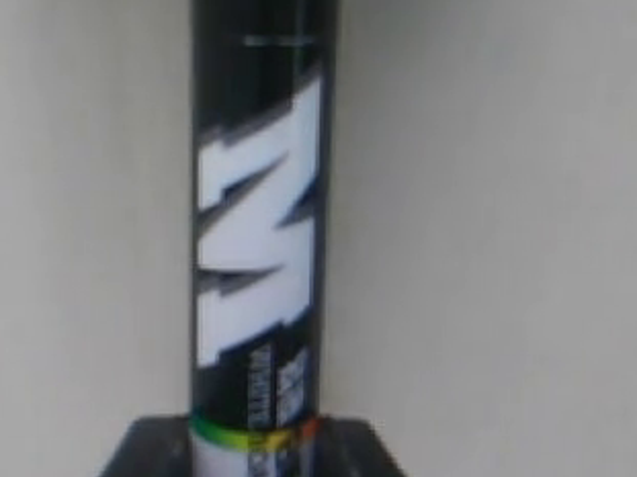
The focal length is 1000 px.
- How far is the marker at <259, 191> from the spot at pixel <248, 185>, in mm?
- 1 mm
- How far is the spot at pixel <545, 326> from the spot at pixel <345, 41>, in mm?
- 46 mm
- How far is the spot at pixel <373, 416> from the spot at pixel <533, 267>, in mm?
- 29 mm
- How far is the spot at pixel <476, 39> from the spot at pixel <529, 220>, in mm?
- 24 mm
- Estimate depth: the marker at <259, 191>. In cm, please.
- The camera is 9.3 cm from the marker at <259, 191>.
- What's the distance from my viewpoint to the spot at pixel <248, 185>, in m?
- Looks like 0.093 m.
